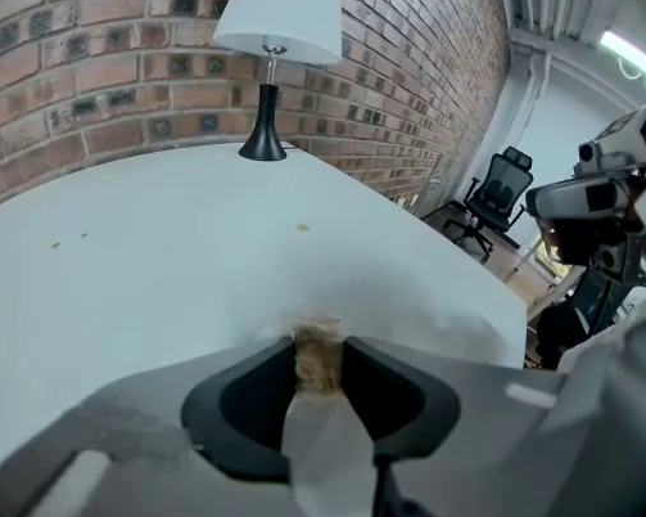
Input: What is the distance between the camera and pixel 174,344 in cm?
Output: Around 9.5 centimetres
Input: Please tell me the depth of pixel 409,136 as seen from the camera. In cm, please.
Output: Around 81.6 centimetres
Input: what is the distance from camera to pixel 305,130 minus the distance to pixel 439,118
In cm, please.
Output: Around -41.1 centimetres
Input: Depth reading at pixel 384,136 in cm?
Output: Around 70.5 centimetres
